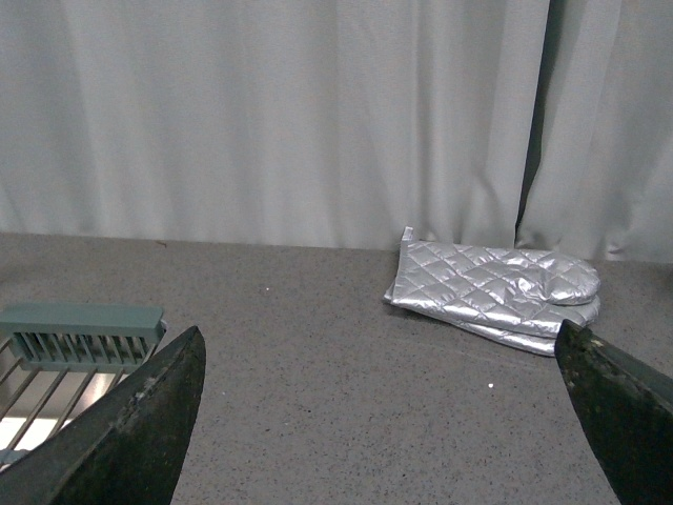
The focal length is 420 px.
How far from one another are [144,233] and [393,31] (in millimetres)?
468

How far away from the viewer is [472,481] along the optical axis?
35.0 cm

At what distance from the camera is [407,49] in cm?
50.6

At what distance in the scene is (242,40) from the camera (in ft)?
1.68

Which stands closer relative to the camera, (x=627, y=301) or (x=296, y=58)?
(x=296, y=58)

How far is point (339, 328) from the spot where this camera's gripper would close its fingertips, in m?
0.41

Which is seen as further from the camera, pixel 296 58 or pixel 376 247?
pixel 376 247

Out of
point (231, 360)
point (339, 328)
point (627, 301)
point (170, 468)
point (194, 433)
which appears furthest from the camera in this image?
point (627, 301)

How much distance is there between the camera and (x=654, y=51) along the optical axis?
19.82 inches

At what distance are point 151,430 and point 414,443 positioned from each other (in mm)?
349

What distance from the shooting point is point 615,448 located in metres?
0.08

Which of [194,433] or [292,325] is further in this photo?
[292,325]

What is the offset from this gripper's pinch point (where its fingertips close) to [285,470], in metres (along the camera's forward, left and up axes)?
(0.251, 0.053, -0.161)

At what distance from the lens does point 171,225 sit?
0.65m

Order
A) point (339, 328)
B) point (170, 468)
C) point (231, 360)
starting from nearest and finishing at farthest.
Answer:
point (170, 468) → point (231, 360) → point (339, 328)

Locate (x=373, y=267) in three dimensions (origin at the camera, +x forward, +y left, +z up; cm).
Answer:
(61.3, -5.5, -1.3)

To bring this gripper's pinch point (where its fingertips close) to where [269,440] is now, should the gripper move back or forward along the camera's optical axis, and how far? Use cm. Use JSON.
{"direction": "forward", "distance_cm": 27.4}

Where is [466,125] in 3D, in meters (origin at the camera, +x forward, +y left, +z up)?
(0.554, -0.172, 0.176)

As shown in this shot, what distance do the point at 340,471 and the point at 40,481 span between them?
1.096 feet

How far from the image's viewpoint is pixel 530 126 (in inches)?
21.17

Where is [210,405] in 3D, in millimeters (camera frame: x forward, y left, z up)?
(406, 122, -142)

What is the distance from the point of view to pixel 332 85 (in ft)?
1.75

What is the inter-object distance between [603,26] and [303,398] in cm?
52.4

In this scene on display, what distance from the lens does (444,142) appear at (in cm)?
56.5

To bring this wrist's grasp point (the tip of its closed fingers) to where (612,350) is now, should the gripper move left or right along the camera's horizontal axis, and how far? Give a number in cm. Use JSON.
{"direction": "right", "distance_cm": 4.6}

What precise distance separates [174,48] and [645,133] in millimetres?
623

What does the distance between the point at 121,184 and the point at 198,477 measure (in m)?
0.45
